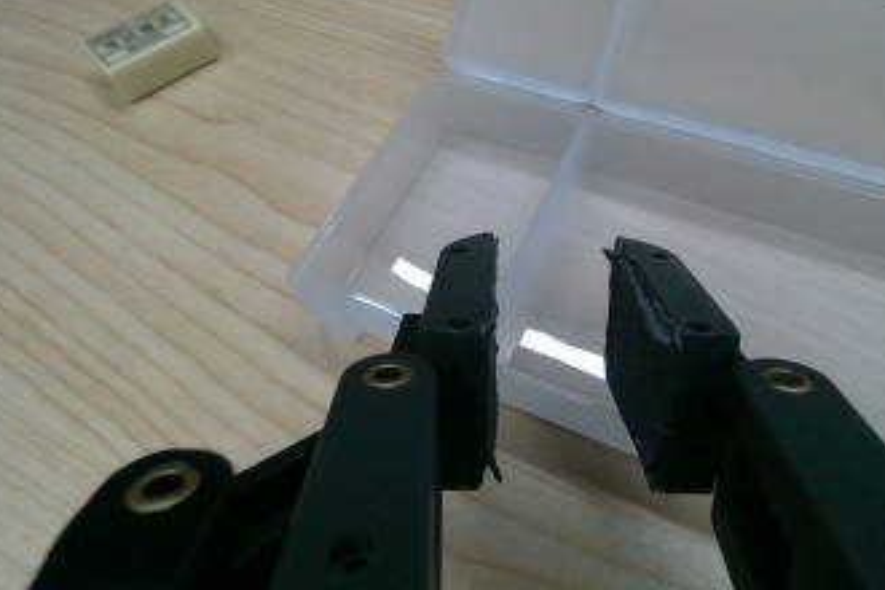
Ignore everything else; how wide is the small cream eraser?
1.2 inches

